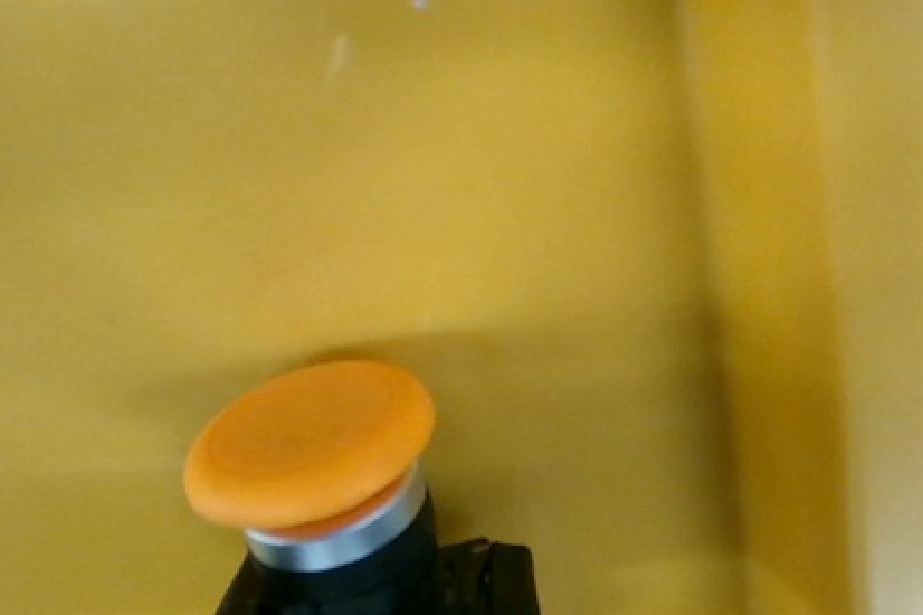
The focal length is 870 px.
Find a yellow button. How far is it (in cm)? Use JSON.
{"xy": [318, 443], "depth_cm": 13.2}
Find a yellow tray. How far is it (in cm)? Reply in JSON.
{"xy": [492, 65], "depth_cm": 13.4}
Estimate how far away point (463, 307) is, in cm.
15.2
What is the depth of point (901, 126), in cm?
11.4
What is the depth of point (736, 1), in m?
0.122
